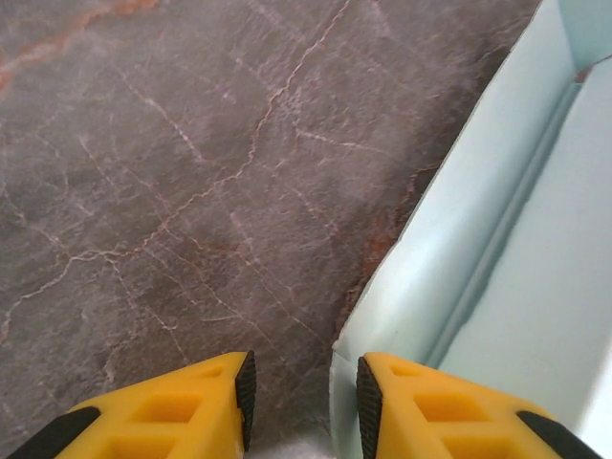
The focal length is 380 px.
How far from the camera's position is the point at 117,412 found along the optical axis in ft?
0.205

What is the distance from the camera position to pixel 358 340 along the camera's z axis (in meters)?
0.104

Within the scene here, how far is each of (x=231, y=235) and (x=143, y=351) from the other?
1.45 inches

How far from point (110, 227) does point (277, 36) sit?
7.4 cm

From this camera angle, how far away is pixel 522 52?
130mm

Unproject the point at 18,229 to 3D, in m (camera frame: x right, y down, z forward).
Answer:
(-0.067, 0.000, 0.088)

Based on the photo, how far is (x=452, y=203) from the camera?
11.8 cm

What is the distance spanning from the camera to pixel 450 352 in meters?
0.115

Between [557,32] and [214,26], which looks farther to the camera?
[557,32]

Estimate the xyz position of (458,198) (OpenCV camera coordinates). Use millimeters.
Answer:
(50, -10, 118)

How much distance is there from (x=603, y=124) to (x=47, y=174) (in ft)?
0.561

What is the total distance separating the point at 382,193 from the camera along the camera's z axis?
12.0 cm

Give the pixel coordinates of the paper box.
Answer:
(546,316)

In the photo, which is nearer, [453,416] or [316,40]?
[453,416]

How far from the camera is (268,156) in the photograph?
0.359ft

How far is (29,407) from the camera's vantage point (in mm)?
85

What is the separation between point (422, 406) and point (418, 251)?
0.052 meters

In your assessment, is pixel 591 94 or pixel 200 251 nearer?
pixel 200 251
